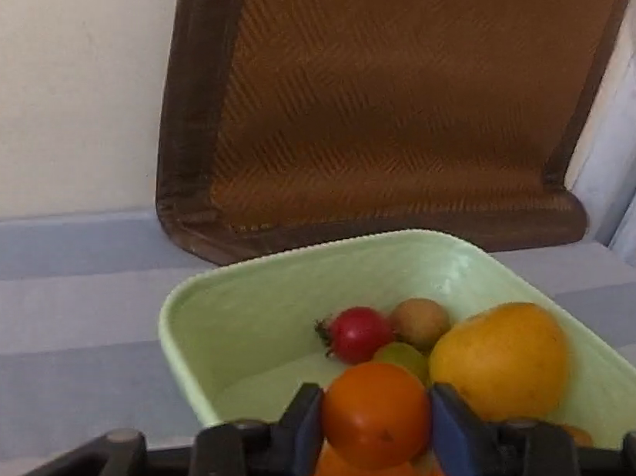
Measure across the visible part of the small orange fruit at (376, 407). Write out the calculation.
Physical size ≈ 2.9 cm
Opposite edges: (376, 361), (376, 469)
Size in the image = 469 - 361 = 108 px
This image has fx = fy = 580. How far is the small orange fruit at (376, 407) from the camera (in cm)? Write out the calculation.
Depth = focal length * physical size / size in the image = 580 * 2.9 / 108 = 15.6 cm
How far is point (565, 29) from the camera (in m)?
0.427
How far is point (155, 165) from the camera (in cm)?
35.1
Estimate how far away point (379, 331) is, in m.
0.258
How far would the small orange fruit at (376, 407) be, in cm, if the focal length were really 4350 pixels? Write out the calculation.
Depth = focal length * physical size / size in the image = 4350 * 2.9 / 108 = 116.8 cm
